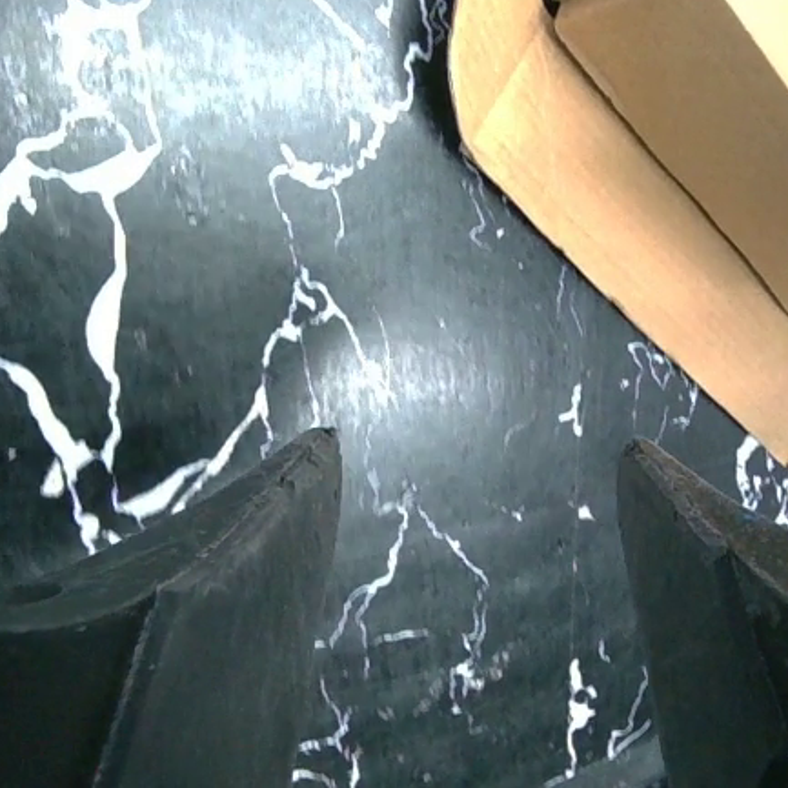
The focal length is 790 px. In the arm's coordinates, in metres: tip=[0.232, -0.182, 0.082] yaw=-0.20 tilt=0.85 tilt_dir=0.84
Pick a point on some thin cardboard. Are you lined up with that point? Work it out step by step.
Thin cardboard: pixel (548, 137)
Spot straight below the gripper: (353, 390)
Offset right in the image ≈ 0.057 m
Offset up in the image ≈ 0.067 m
Image right, in the arm's axes = (cos(yaw), sin(yaw)) = (cos(-0.20), sin(-0.20)) = (0.980, -0.199)
Image up, in the arm's axes = (-sin(yaw), cos(yaw)) = (0.199, 0.980)
Move = offset right · image right + offset up · image up = 0.057 · (0.980, -0.199) + 0.067 · (0.199, 0.980) = (0.069, 0.054) m
New position = tip + move = (0.232, -0.182) + (0.069, 0.054) = (0.301, -0.128) m
Length of the move = √(0.069² + 0.054²) = 0.088 m
Lined up (within 0.02 m)? 0.088 ≥ 0.02, so no
